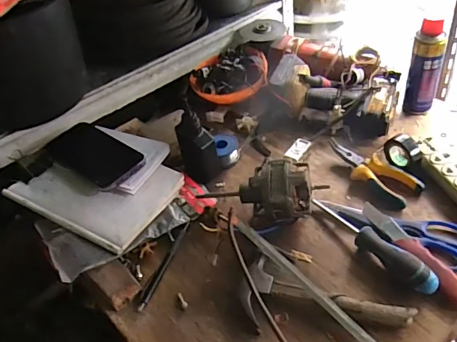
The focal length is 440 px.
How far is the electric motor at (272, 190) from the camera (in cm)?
61.0
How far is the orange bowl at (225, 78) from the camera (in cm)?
83.8
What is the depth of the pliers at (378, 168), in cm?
67.6
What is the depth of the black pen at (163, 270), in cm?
59.7
